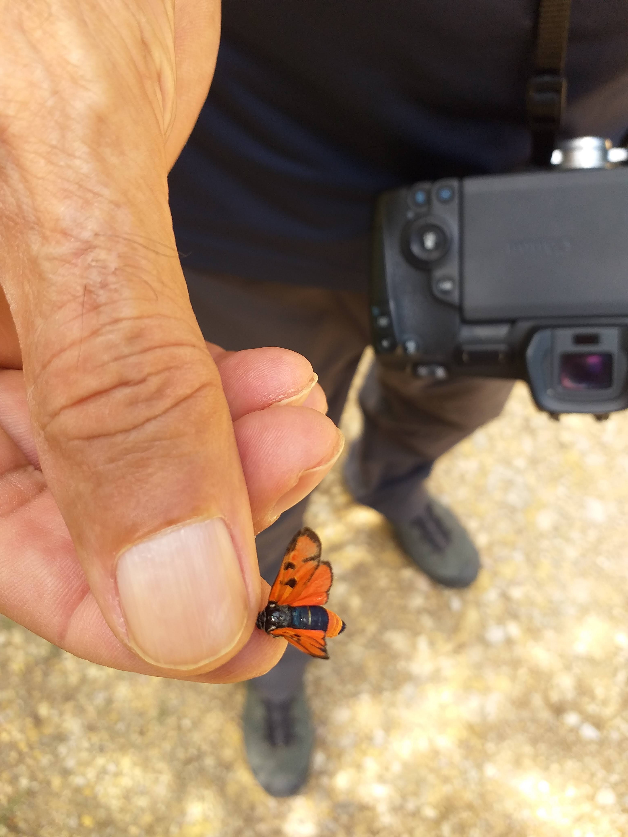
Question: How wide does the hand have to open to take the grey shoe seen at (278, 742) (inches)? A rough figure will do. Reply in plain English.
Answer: Width-wise, the grey shoe seen at (278, 742) comes in at 4 in.

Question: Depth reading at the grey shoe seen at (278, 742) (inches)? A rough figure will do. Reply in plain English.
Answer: By my estimate, the grey shoe seen at (278, 742) is 42 in from the camera.

